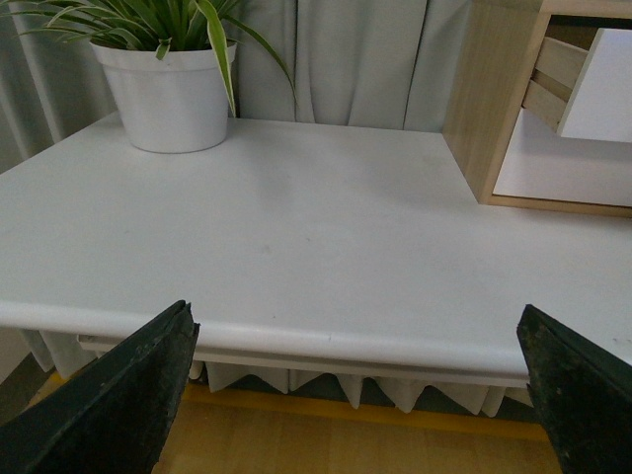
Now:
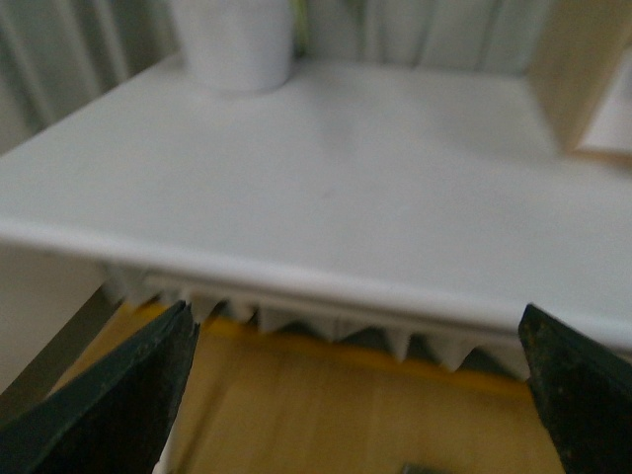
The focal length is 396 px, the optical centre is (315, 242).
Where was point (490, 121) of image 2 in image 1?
[414, 173]
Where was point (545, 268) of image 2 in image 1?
[470, 307]
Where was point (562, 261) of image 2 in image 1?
[484, 299]
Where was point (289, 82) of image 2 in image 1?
[226, 141]
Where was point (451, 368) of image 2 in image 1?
[406, 409]
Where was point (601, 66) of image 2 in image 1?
[499, 126]
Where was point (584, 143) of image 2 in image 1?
[496, 191]
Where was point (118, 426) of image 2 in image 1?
on the gripper
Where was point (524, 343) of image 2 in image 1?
on the gripper
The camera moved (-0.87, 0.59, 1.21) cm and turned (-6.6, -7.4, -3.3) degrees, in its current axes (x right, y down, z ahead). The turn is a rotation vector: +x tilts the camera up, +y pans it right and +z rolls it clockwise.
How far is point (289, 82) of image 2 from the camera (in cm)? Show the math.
Same point in image 1: (226, 141)
Lens distortion: small
With the camera's turn undone = (226, 141) rotated by (6.6, 7.4, 3.3) degrees = (284, 90)
Shift in y = 90 − 82 = 8 px, too small to triangulate
Depth ≈ 57.7 cm
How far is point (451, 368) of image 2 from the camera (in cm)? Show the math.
Same point in image 1: (406, 409)
Lens distortion: small
With the camera's turn undone = (406, 409) rotated by (6.6, 7.4, 3.3) degrees = (448, 369)
Shift in x = 448 − 451 = -3 px, too small to triangulate
Depth ≈ 97.5 cm
